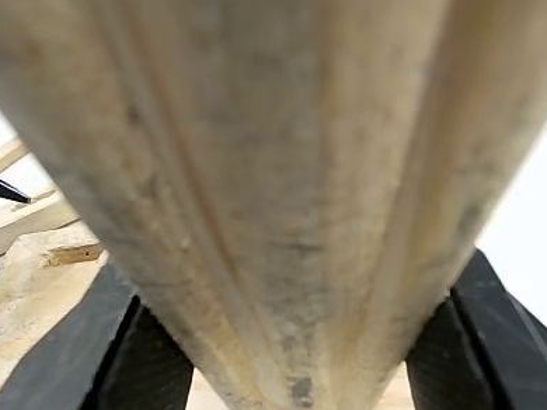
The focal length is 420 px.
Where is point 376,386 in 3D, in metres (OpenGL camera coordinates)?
(0.020, -0.035, -0.080)

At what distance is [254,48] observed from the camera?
0.034 meters

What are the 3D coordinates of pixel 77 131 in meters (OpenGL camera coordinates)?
(-0.018, 0.007, -0.040)

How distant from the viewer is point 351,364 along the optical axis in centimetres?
7.1

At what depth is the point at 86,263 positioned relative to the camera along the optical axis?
22.7cm

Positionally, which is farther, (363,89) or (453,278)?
(453,278)

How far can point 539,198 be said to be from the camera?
186 millimetres

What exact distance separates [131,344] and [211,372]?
0.018m

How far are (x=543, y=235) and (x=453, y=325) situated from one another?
5.71 inches

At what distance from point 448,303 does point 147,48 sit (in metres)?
0.051

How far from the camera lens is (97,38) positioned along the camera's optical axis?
0.116ft

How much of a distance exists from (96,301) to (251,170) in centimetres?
3.8

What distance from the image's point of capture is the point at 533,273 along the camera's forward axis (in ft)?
0.539

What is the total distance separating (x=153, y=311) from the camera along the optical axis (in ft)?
0.204

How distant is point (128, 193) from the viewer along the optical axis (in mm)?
46

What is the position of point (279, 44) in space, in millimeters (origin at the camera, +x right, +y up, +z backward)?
(1, 13, -33)

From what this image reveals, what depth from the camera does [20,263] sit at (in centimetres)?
24.2

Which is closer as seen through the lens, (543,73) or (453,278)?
(543,73)

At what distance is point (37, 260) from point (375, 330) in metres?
0.227
